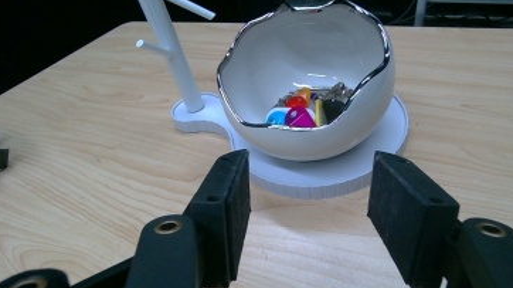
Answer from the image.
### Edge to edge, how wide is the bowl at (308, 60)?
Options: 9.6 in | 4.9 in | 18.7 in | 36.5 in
4.9 in

